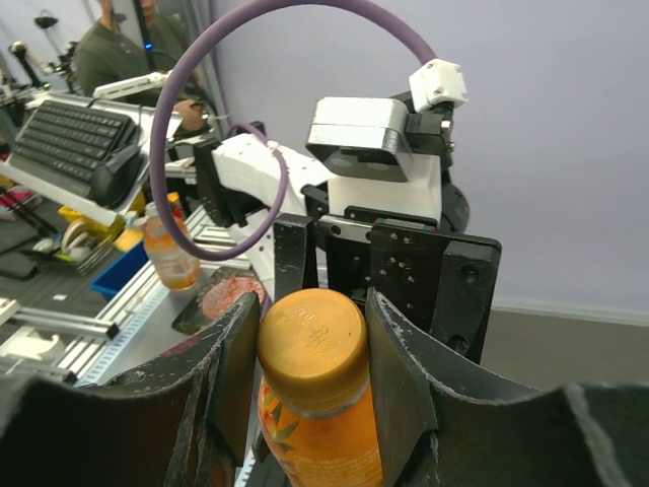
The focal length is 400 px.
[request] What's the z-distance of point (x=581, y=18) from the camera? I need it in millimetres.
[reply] 520
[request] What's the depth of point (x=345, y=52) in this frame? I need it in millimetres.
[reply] 626
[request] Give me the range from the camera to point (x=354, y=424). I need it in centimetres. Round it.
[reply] 14
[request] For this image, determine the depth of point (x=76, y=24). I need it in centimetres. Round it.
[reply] 287
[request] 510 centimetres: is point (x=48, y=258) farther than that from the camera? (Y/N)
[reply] N.
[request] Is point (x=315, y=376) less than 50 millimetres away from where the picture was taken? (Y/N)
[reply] N.
